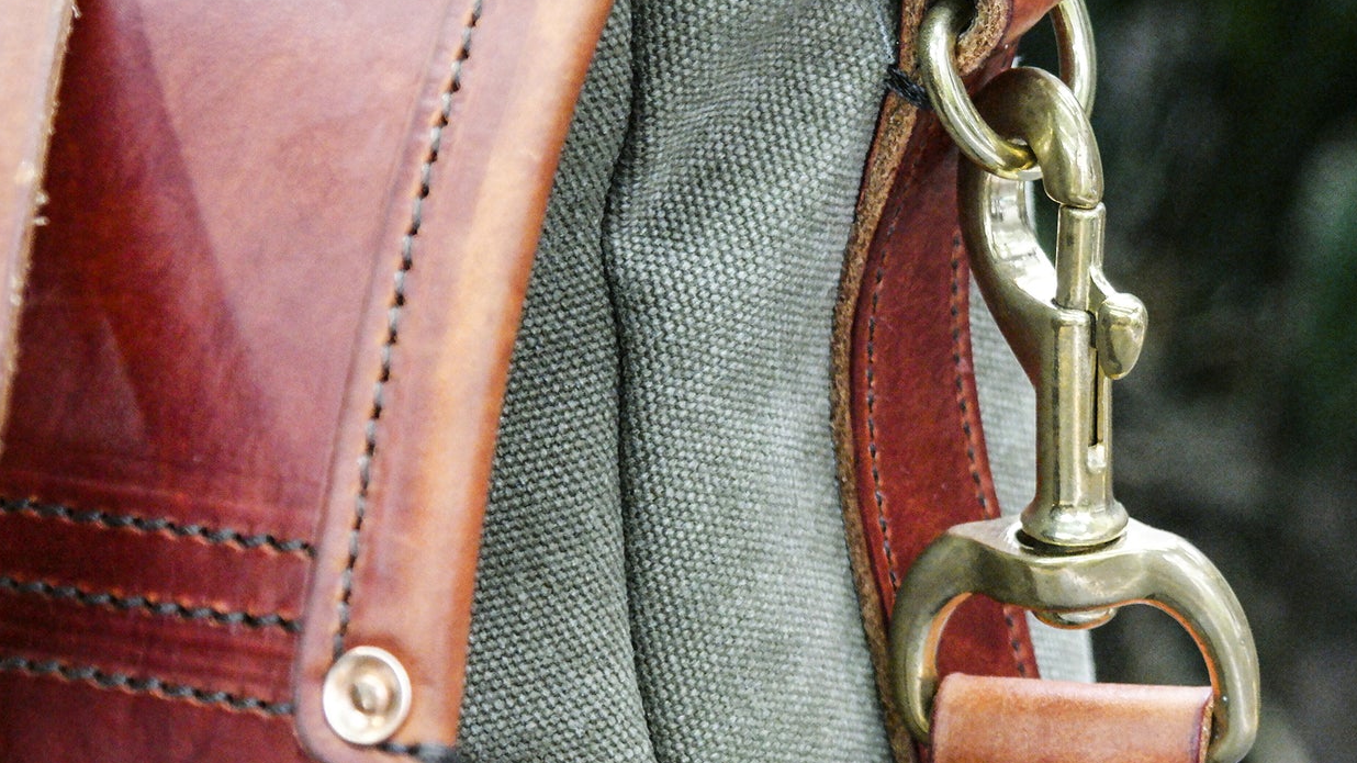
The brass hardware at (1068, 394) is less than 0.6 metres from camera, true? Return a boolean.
True

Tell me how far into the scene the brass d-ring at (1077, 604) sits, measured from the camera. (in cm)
Approximately 30 centimetres.

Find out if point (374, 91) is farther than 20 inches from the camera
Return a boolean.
False

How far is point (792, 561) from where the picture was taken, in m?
Approximately 0.31 metres.

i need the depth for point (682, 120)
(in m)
Approximately 0.30 metres.

